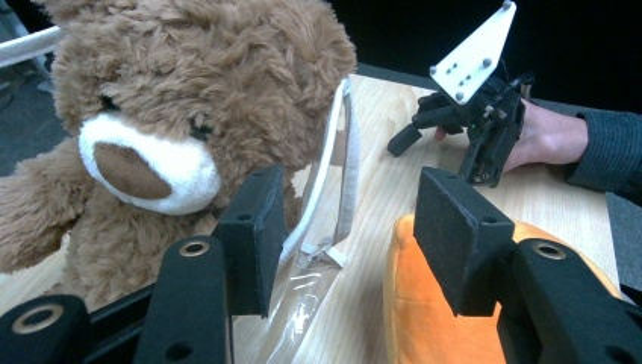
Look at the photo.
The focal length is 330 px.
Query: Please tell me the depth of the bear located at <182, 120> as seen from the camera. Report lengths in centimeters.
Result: 13.2 cm
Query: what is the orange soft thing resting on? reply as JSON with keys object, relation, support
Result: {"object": "orange soft thing", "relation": "on", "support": "light wood-look tabletop"}
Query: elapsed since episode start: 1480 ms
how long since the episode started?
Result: 1480 ms
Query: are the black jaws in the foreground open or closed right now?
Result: They're open, with a wide gap between them.
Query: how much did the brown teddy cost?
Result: I can't tell its price from the photo.
